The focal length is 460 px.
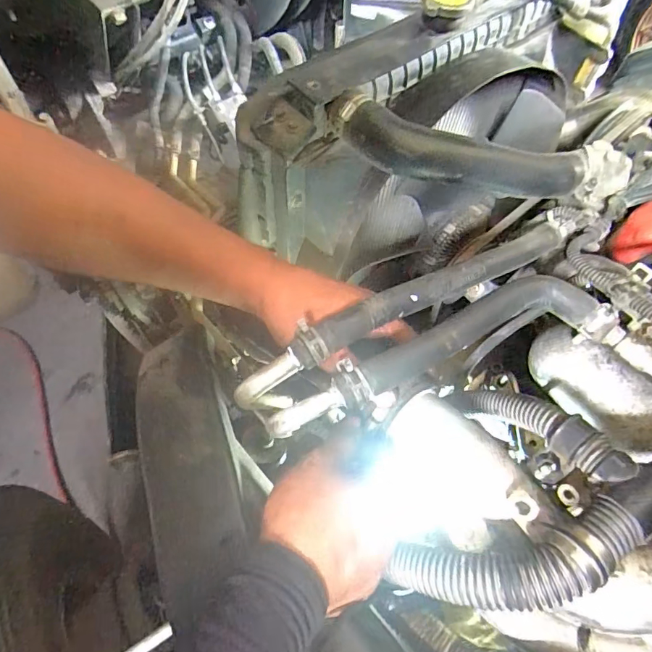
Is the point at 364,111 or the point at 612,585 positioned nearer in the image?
the point at 612,585

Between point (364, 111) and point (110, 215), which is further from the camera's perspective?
point (364, 111)

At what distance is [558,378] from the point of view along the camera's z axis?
1.281 ft

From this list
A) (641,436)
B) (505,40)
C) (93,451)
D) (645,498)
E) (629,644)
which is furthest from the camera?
(93,451)

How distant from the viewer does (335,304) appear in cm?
37.5

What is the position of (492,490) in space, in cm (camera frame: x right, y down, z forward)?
(11.7, 11.6, 32.8)

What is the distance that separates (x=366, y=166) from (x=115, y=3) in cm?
49.7

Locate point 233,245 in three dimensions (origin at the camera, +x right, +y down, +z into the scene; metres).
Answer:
(-0.073, -0.064, 0.369)

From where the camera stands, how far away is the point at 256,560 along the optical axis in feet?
0.843

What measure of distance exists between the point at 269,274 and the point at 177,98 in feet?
2.815

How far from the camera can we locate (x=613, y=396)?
14.47 inches

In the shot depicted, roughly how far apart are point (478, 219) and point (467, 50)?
0.225m

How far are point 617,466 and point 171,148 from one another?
3.189ft

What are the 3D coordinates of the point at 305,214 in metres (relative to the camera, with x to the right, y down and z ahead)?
(-0.025, -0.133, 0.551)

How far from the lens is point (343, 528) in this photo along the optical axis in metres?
0.273

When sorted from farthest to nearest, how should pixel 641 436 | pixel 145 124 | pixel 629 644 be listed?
pixel 145 124
pixel 641 436
pixel 629 644

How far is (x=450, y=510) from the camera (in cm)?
33.5

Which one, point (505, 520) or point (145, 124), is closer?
point (505, 520)

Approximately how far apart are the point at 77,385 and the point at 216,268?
1.228 metres

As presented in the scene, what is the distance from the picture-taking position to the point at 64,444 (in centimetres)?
129.1

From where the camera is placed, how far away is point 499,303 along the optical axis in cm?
36.3

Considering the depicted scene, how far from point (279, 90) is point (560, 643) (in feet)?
1.766

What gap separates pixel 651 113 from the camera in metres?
0.635
